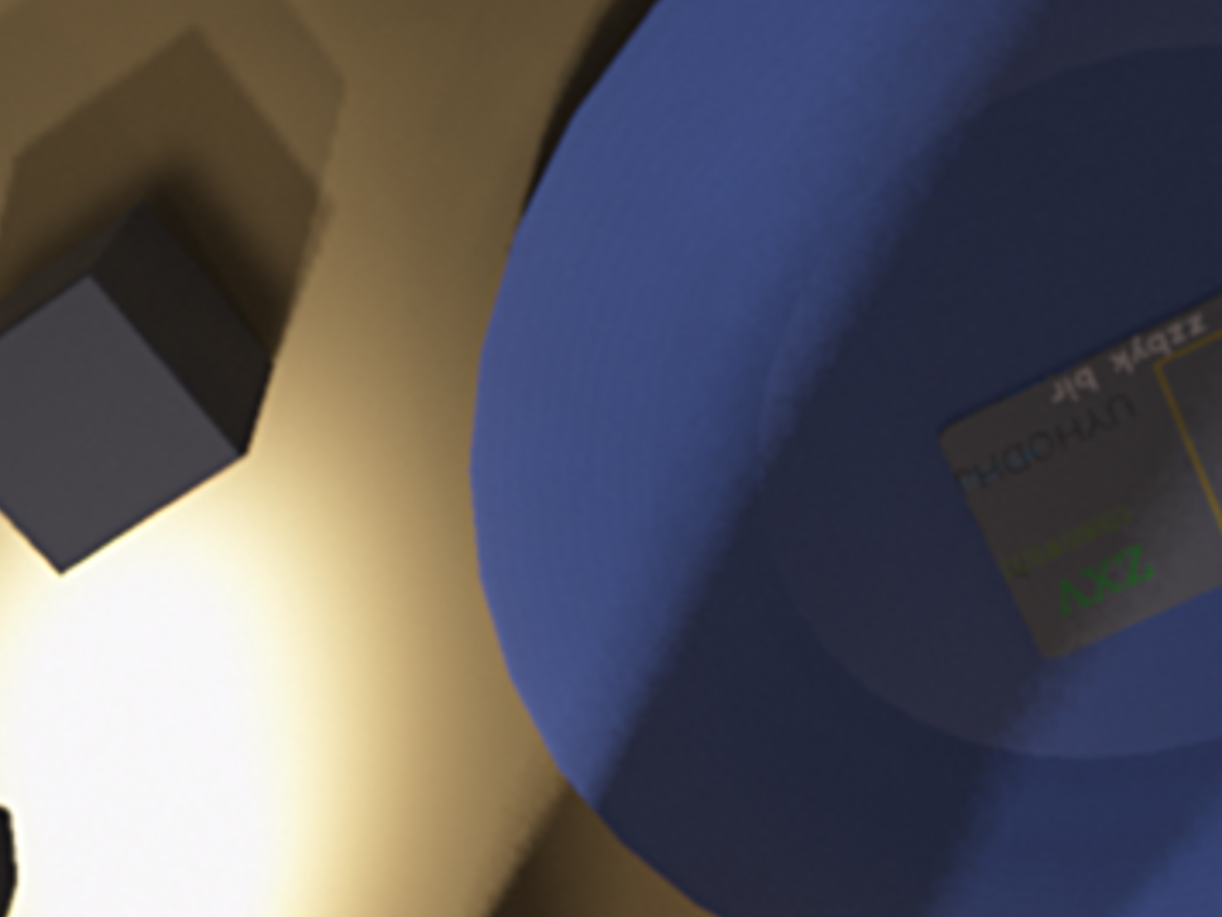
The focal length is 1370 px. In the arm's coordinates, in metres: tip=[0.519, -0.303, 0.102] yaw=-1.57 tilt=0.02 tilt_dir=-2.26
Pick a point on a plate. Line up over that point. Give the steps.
Plate: pixel (983, 218)
Spot straight below the gripper: (507, 166)
Error right in the image: about 0.079 m
Error up in the image: about -0.007 m
Image right, in the arm's axes = (cos(yaw), sin(yaw)) = (cos(-1.57), sin(-1.57)) = (0.001, -1.000)
Image up, in the arm's axes = (-sin(yaw), cos(yaw)) = (1.000, 0.001)
Move = error right * image right + error up * image up = 0.079 * (0.001, -1.000) + (-0.007) * (1.000, 0.001) = (-0.007, -0.079) m
Goal = tip + move = (0.519, -0.303) + (-0.007, -0.079) = (0.512, -0.382) m
Distance to move = sqrt((-0.007)^2 + (-0.079)^2) = 0.079 m
Lined up already (within 0.02 m)? 0.079 >= 0.02, so no
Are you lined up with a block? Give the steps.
Block: pixel (97, 393)
Spot straight below the gripper: (507, 166)
Error right in the image: about -0.060 m
Error up in the image: about -0.026 m
Image right, in the arm's axes = (cos(yaw), sin(yaw)) = (cos(-1.57), sin(-1.57)) = (0.001, -1.000)
Image up, in the arm's axes = (-sin(yaw), cos(yaw)) = (1.000, 0.001)
Move = error right * image right + error up * image up = -0.060 * (0.001, -1.000) + (-0.026) * (1.000, 0.001) = (-0.026, 0.060) m
Goal = tip + move = (0.519, -0.303) + (-0.026, 0.060) = (0.493, -0.243) m
Distance to move = sqrt((-0.026)^2 + 0.060^2) = 0.065 m
Lined up (within 0.02 m)? 0.065 >= 0.02, so no
